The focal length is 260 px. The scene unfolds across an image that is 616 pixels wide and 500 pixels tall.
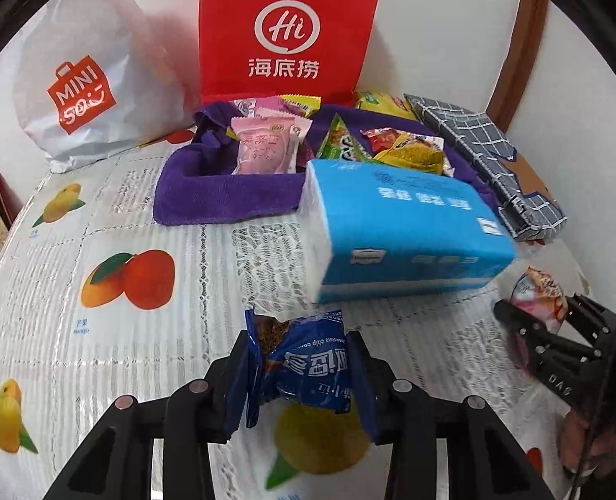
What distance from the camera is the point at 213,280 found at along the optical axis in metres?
0.163

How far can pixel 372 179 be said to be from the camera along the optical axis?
15.8 cm

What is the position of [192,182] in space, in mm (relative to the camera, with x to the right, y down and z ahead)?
(-85, -52, 174)

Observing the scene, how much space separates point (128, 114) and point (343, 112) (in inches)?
11.70

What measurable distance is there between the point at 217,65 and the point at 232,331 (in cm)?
32.8

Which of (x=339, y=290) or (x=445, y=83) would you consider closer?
(x=339, y=290)

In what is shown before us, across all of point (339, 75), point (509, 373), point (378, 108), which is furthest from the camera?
point (378, 108)

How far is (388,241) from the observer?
5.08 inches

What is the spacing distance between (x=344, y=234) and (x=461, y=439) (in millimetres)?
103

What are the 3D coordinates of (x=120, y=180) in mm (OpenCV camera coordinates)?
(-206, -83, 224)

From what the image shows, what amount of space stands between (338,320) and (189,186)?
144mm

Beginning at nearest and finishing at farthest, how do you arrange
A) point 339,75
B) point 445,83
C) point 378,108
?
point 339,75 < point 378,108 < point 445,83

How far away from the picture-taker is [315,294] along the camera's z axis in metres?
0.154

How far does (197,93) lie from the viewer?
320 mm

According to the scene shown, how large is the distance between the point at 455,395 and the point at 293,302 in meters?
0.127

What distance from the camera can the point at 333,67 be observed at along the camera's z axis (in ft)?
0.970

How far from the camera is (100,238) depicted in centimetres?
17.1

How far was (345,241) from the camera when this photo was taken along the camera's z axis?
0.125 m

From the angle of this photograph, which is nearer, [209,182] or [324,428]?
[324,428]

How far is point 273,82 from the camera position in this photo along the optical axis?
30.1 centimetres

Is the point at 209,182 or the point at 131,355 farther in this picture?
the point at 209,182

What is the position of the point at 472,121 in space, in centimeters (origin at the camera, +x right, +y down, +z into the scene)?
(34.5, -27.9, 41.0)

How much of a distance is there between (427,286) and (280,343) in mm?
116
